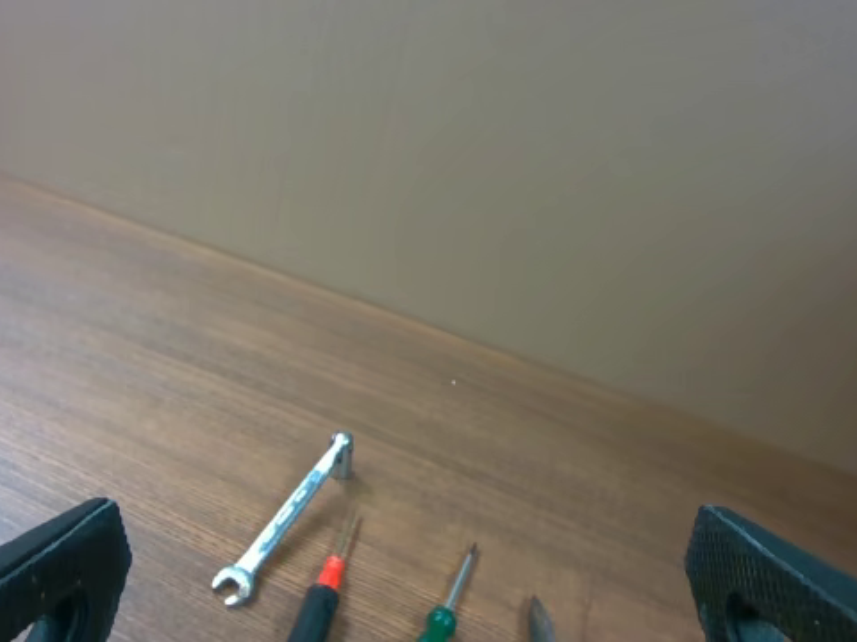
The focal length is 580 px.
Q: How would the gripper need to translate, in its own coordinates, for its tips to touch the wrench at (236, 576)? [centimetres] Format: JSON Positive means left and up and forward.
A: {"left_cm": 8.8, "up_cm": -17.0, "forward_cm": 14.0}
